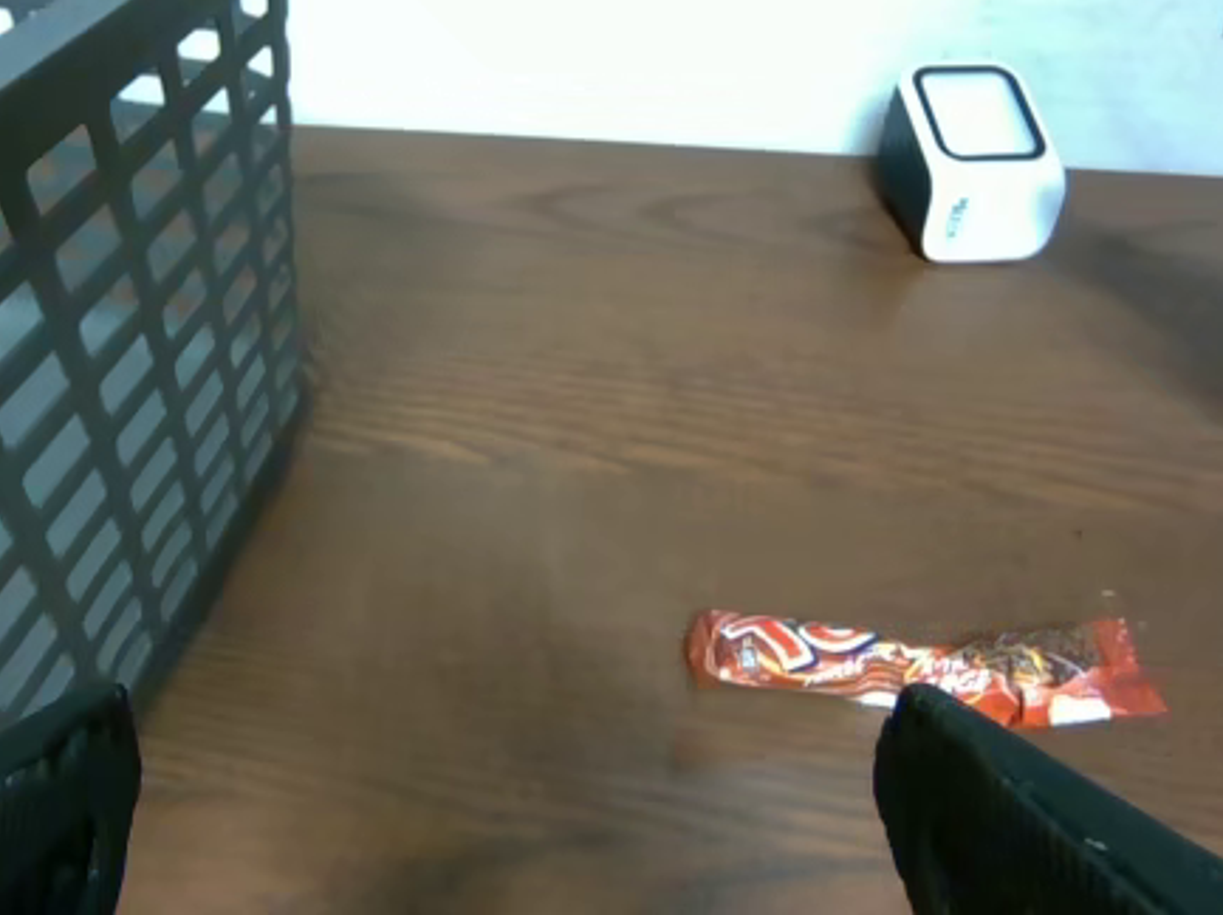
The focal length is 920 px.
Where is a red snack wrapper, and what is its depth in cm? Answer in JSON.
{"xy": [1049, 676], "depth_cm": 38.2}
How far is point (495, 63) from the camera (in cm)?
66.9
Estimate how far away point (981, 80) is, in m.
0.59
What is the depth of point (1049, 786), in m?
0.07
